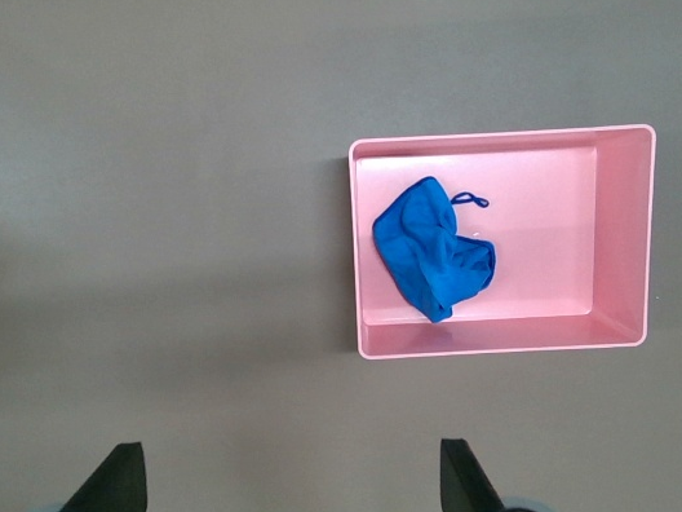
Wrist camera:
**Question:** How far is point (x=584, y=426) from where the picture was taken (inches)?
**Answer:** 26.8 in

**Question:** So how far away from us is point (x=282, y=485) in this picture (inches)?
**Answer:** 27.2 in

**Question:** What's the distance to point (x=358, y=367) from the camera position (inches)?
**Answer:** 26.2 in

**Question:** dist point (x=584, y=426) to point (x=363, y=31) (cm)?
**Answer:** 59.0 cm

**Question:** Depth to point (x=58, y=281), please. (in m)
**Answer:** 0.644 m

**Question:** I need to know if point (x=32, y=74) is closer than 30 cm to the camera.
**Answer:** No

